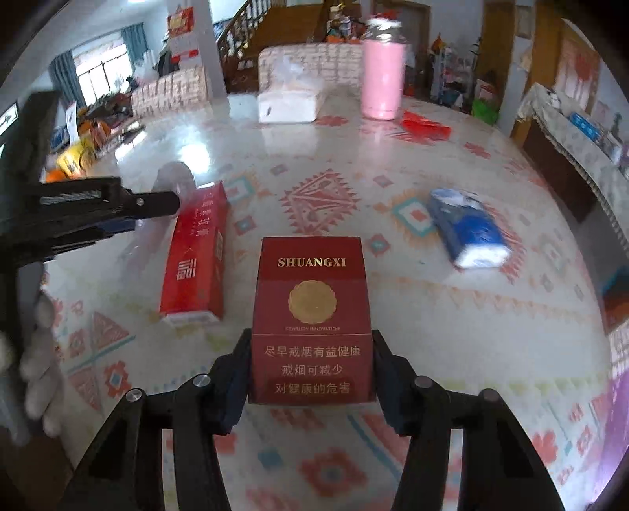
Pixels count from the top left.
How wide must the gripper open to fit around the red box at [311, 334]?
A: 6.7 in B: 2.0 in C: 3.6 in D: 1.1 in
B
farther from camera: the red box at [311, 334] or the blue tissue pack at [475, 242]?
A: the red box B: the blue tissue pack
B
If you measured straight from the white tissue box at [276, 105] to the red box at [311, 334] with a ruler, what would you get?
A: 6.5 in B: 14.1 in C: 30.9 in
B
